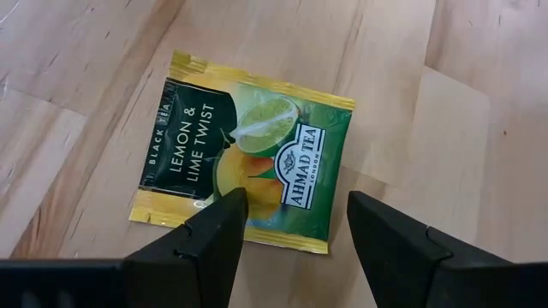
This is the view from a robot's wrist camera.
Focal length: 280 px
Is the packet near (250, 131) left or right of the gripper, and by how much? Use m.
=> left 0.019
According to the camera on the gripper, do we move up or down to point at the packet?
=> up
